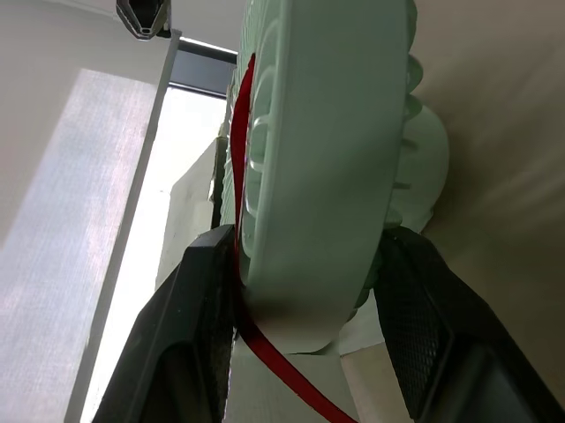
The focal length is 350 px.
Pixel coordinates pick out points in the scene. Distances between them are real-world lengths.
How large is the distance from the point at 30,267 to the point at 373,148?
0.939 metres

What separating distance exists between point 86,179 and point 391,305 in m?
0.985

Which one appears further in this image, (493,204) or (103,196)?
(103,196)

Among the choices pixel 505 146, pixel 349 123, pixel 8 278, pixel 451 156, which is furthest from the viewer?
pixel 8 278

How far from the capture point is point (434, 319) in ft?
0.198

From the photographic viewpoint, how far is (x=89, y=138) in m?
0.931

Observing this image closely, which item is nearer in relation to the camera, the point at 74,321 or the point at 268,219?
the point at 268,219

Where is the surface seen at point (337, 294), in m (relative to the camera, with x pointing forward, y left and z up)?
(0.073, -0.011, -0.018)

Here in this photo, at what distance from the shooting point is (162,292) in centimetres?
6.5

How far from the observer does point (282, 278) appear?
6.9 cm

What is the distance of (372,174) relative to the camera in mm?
62

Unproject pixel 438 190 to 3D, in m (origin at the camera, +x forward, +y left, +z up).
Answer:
(0.127, -0.057, 0.007)

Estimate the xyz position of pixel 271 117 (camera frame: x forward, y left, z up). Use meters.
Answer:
(0.060, 0.002, 0.016)

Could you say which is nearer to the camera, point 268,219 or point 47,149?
point 268,219

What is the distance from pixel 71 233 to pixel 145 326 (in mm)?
921

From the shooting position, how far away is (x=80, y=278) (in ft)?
2.676

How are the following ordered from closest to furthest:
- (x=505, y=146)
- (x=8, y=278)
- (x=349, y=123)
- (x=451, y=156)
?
1. (x=349, y=123)
2. (x=505, y=146)
3. (x=451, y=156)
4. (x=8, y=278)

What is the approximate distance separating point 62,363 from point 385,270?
905 millimetres

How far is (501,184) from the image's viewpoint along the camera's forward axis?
10.9cm

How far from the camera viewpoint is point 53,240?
2.675ft

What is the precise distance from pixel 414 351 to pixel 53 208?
0.969 metres

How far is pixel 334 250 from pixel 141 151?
3.337 feet

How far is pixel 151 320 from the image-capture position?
61 millimetres
